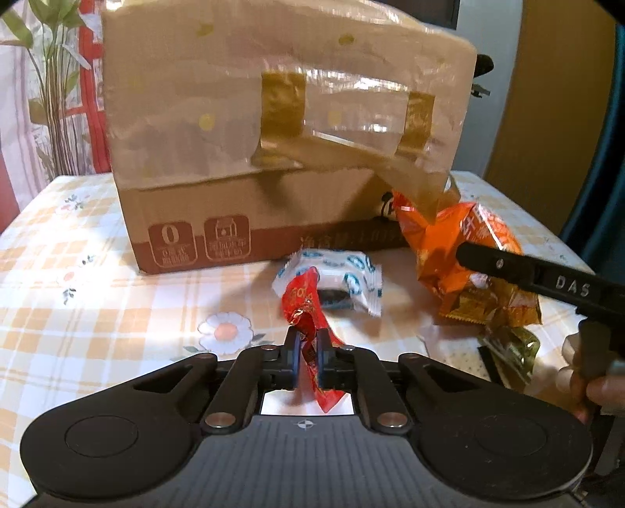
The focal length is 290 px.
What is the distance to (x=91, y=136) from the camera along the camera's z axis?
0.52m

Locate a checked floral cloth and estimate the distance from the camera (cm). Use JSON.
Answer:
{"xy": [78, 297], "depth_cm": 19.9}

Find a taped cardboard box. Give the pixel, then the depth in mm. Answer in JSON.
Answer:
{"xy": [274, 164], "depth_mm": 195}

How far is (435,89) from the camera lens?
188 mm

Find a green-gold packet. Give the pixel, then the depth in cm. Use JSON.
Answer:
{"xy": [516, 348], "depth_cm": 18.5}

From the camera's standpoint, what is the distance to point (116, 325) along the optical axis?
187mm

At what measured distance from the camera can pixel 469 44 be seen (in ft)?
0.56

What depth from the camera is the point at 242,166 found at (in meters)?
0.19

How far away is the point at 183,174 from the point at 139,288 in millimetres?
107

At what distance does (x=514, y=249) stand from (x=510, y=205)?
0.37m

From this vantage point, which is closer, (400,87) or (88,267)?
(400,87)

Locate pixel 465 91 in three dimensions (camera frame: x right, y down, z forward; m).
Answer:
(0.141, -0.153, 0.197)

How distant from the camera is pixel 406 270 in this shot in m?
0.27

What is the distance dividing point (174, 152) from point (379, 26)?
161 millimetres

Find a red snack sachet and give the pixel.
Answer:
(306, 301)

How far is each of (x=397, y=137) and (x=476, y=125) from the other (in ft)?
4.04

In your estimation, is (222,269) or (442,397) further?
(222,269)

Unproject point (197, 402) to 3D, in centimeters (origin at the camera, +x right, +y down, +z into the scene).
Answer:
(-3.0, 3.9, 7.2)

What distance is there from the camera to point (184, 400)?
0.07 metres

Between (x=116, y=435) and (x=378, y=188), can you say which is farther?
(x=378, y=188)

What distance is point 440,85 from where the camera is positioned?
0.19 m
